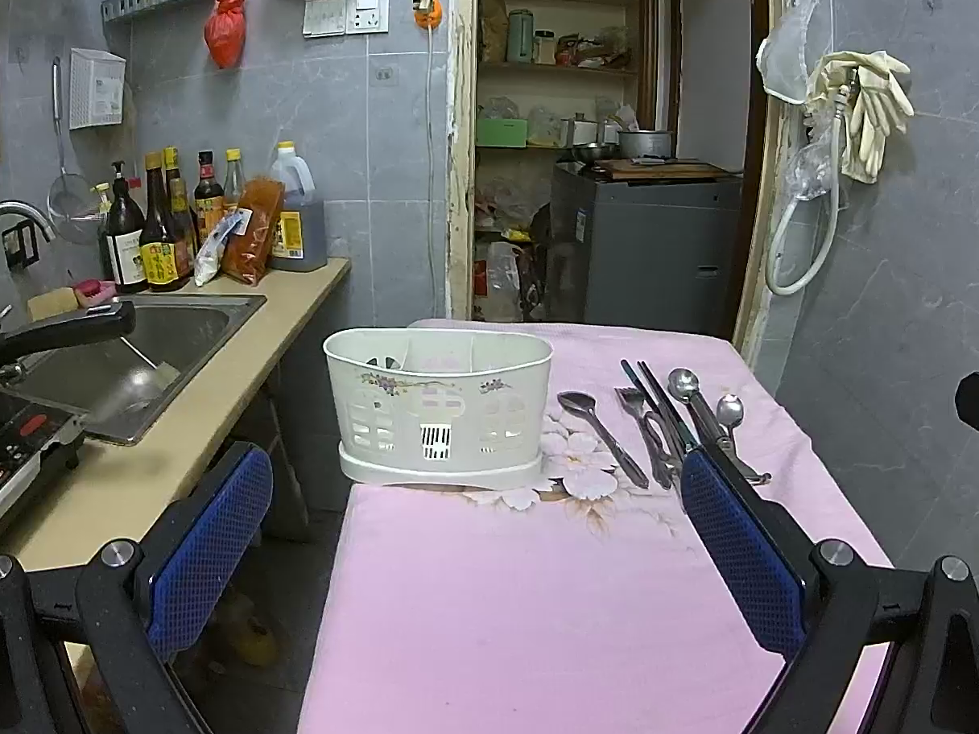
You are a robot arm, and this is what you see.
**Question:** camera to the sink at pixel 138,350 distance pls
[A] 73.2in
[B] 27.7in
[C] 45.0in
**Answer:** [B]

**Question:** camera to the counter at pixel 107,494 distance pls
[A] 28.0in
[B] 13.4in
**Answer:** [B]

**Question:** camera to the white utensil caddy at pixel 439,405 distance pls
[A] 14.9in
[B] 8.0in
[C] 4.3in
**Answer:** [A]

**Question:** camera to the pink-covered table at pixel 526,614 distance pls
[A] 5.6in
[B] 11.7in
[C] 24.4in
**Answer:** [B]

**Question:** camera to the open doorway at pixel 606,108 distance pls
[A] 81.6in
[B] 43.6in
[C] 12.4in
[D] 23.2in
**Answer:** [A]

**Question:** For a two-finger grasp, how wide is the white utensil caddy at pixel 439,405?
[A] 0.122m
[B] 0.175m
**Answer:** [B]

